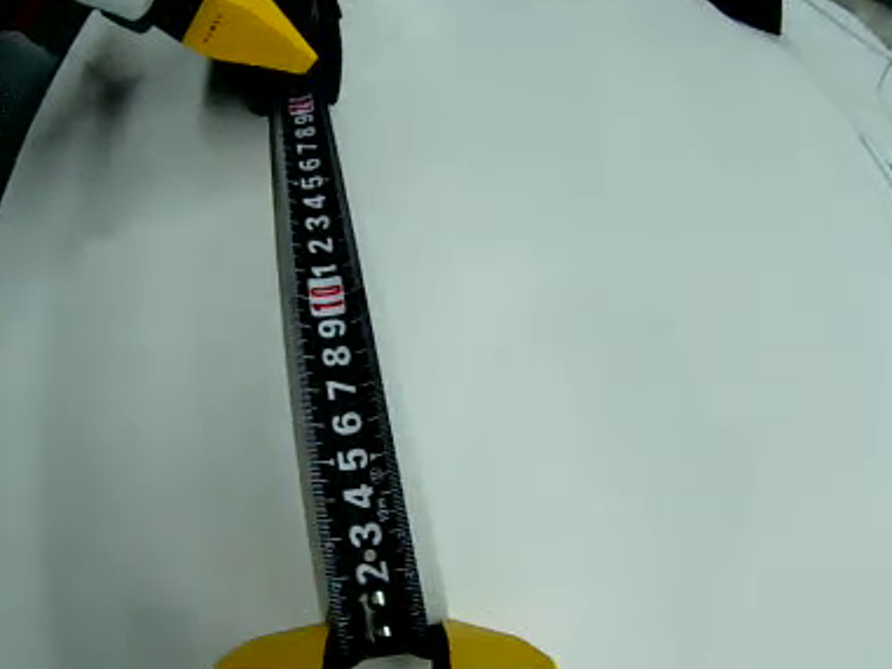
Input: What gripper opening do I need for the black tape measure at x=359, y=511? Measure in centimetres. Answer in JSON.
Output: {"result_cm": 2.3}
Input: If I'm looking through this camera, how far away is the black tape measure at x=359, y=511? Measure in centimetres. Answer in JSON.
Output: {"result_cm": 11.7}
